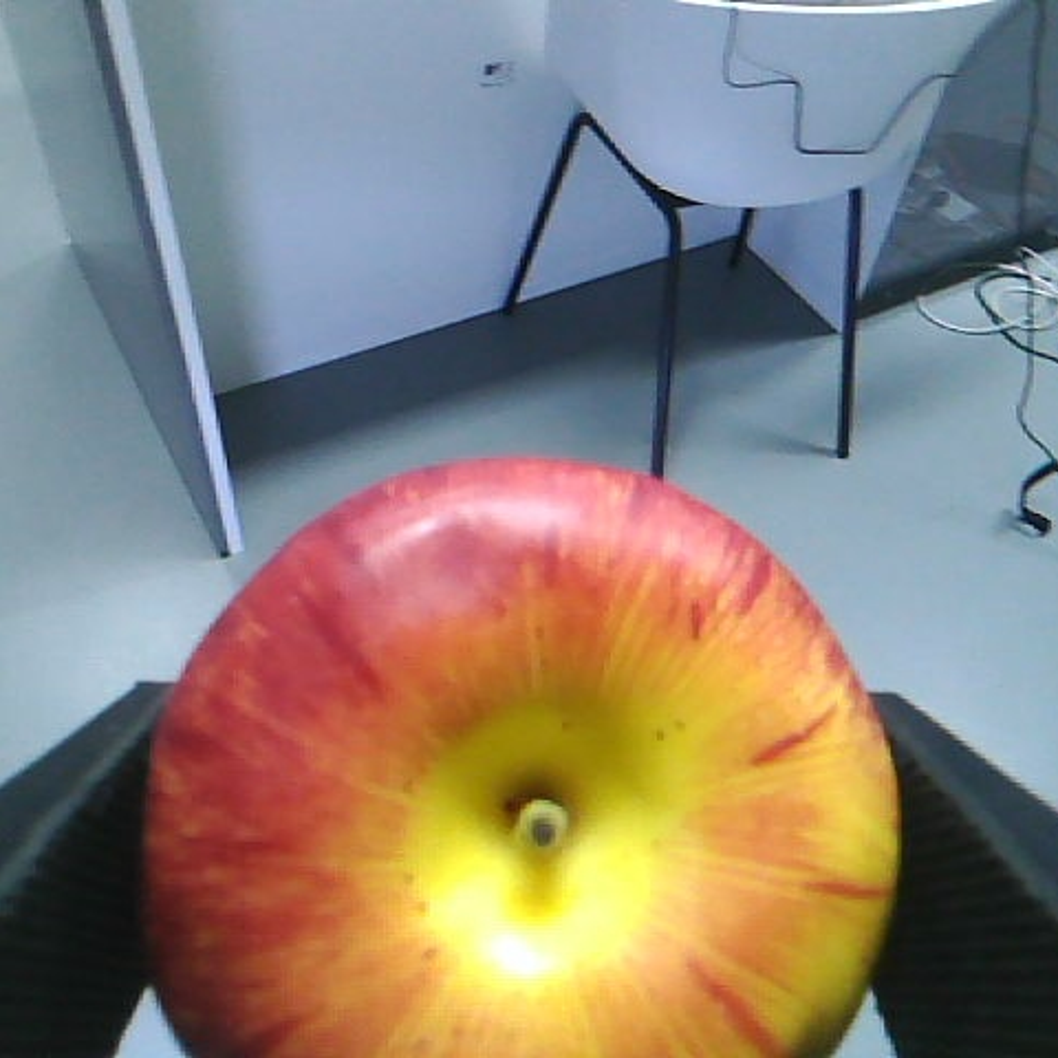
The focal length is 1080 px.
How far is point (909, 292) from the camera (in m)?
2.06
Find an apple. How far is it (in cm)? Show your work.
Position in the image: (521, 774)
Endpoints: (153, 759), (889, 759)
Apparent size = 889 - 153 = 736 px
Physical size: about 6.9 cm
Depth = focal length * physical size / apparent size = 1080 * 6.9 / 736 = 10.1 cm
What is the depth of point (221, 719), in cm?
9.8
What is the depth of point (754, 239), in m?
2.09
